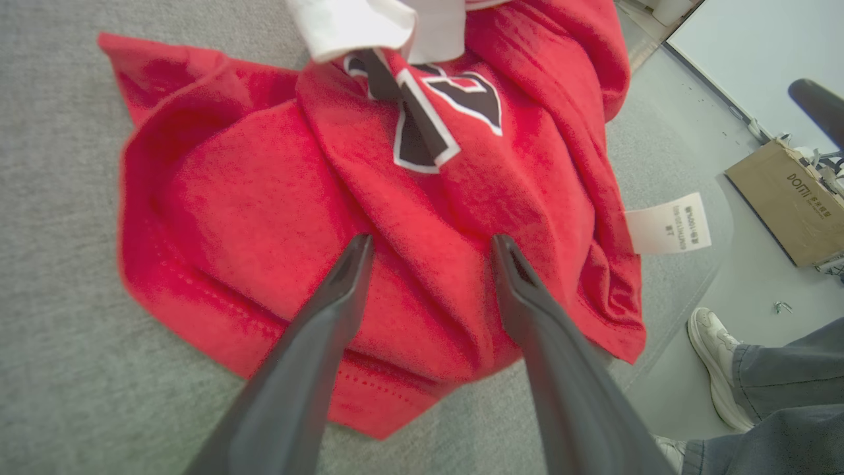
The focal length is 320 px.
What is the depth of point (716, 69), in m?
2.654
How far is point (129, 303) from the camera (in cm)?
7.7
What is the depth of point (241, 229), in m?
0.088
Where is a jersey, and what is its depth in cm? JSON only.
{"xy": [264, 210], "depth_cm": 9.1}
